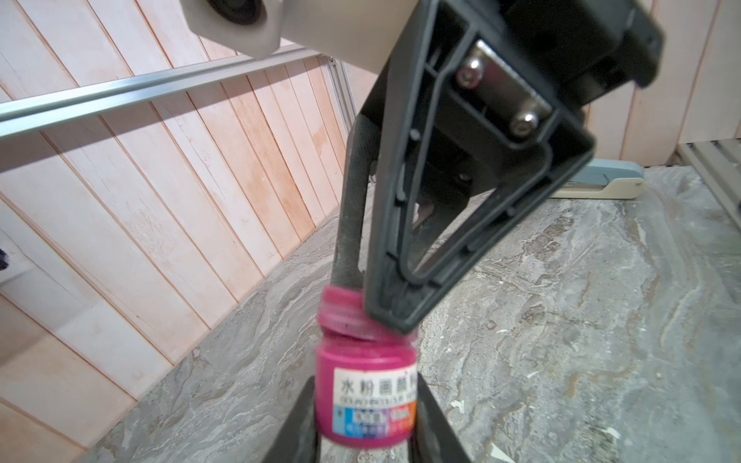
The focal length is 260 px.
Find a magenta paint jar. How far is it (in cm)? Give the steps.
Position in the image: (369, 378)
Opposite edges: (316, 365), (416, 368)
Span in the image = √((416 − 316)² + (368 − 365)²) = 100 px
True span ≈ 2.8 cm
Distance from the camera = focal length × true span / span in the image = 260 × 2.8 / 100 = 7.3 cm
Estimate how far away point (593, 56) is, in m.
0.065
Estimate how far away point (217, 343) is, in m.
0.448
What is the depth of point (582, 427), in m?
0.225
